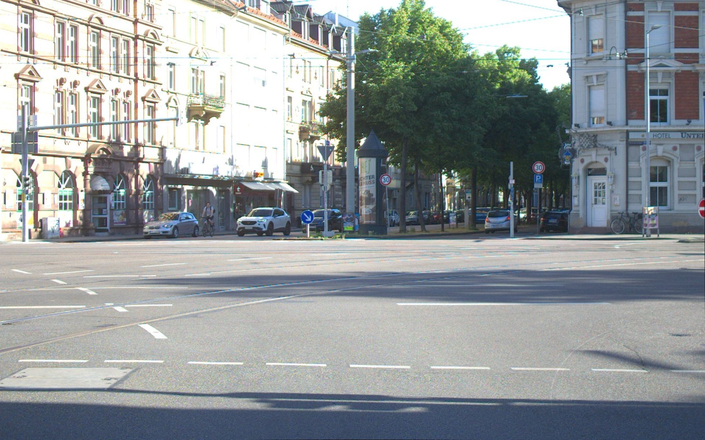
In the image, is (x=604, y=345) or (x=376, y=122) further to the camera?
(x=376, y=122)

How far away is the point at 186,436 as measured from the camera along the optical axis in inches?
307

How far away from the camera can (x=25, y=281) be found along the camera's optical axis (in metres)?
21.8

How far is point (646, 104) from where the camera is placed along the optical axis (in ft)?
189

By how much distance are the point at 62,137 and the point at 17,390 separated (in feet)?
184

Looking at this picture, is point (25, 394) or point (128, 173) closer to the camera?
point (25, 394)

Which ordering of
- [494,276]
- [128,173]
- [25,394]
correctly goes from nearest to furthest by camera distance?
[25,394]
[494,276]
[128,173]

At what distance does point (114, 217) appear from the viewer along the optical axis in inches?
2755

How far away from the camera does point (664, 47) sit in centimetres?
5765

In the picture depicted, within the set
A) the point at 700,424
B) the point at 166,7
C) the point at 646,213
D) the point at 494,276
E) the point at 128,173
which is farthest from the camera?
the point at 166,7

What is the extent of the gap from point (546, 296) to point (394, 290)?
7.49 ft

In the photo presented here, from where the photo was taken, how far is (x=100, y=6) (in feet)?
223

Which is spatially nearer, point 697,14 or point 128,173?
point 697,14

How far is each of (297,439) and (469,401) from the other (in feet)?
6.17

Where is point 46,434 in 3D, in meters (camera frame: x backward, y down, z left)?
(-7.69, 1.33, 1.85)

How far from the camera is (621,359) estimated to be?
38.8 feet

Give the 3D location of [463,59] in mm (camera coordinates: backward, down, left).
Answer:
(-69853, -8611, -6312)

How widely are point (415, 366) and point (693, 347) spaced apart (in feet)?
10.9

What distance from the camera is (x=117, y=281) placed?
21.6 meters

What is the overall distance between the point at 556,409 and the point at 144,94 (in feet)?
217

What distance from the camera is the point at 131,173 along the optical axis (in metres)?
72.8

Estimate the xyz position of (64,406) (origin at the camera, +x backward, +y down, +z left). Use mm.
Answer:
(-8579, 1292, 1949)

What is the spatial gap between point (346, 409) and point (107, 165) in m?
61.2
